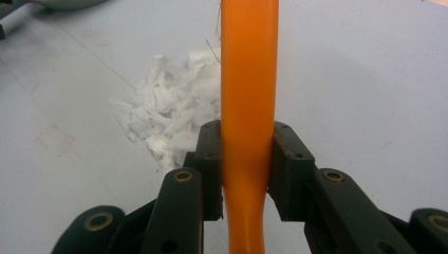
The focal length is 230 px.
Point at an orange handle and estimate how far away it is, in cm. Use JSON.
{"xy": [249, 29], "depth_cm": 8.2}
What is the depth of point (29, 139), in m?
0.258
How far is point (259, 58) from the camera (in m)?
0.084
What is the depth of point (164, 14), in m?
0.321
